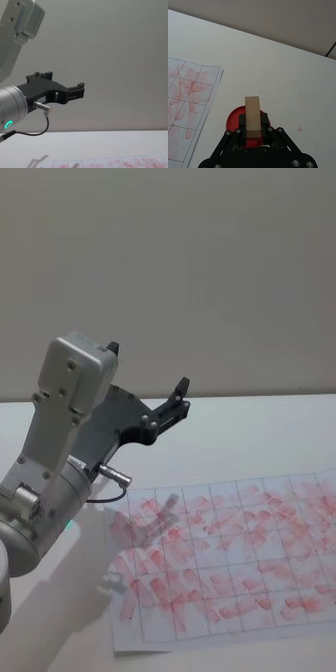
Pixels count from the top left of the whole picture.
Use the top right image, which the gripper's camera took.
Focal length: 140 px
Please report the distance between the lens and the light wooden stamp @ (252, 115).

about 16.8 cm

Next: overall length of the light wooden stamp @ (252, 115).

about 5.0 cm

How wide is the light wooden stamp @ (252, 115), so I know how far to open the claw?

about 1.7 cm

